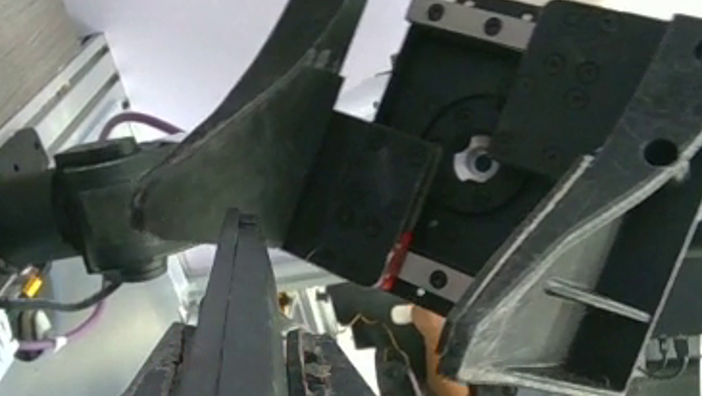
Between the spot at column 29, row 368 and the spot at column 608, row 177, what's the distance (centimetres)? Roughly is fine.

49

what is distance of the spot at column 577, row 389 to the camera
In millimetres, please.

213

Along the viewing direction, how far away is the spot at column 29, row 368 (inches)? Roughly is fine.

23

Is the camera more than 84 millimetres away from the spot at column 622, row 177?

Yep

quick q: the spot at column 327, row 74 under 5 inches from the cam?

Nope

